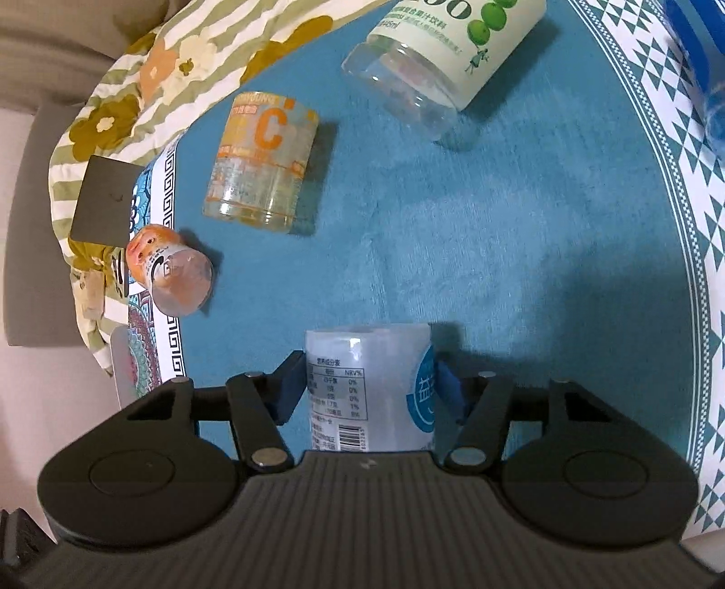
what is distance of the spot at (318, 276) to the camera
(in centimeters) 21.2 centimeters from the camera.
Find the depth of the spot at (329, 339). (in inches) The depth is 4.8 inches.
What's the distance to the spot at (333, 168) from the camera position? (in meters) Around 0.209 meters.
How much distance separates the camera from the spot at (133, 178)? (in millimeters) 707 millimeters from the camera.
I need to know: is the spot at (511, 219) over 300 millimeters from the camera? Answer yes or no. no
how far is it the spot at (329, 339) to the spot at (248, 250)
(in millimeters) Just about 153 millimeters.
